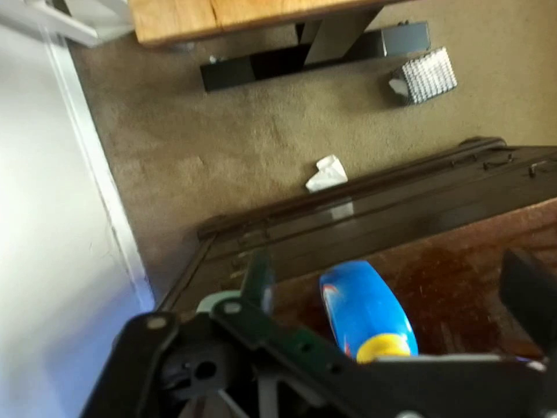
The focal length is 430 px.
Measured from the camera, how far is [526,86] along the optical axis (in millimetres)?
1296

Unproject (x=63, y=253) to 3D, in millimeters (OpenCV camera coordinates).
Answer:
(-455, 96, 942)

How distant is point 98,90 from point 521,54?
126.5 centimetres

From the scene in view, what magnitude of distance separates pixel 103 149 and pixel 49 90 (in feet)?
0.722

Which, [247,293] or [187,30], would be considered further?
[187,30]

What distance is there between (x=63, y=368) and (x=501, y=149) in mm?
1204

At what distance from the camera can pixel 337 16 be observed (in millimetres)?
724

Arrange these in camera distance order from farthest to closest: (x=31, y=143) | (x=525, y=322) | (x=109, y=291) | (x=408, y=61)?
(x=408, y=61)
(x=109, y=291)
(x=31, y=143)
(x=525, y=322)

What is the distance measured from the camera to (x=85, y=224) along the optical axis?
106.9cm

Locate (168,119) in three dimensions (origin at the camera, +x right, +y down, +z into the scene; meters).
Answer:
(-0.311, -0.256, 1.243)

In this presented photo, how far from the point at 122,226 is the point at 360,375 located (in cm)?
124.9

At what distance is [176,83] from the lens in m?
1.230

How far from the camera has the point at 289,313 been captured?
1.977 feet

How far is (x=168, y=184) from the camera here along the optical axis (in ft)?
4.161

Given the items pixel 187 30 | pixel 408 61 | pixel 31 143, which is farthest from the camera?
pixel 408 61

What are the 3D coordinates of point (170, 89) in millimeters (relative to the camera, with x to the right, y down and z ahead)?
(-302, -338, 1231)

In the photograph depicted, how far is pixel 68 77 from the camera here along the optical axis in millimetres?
1186

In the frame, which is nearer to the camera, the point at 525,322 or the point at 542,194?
the point at 525,322

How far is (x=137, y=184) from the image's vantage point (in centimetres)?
126.5

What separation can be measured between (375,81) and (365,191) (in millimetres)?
347

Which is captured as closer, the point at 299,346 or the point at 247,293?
the point at 299,346

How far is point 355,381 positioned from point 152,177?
1249 millimetres

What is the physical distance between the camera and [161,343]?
0.100 meters
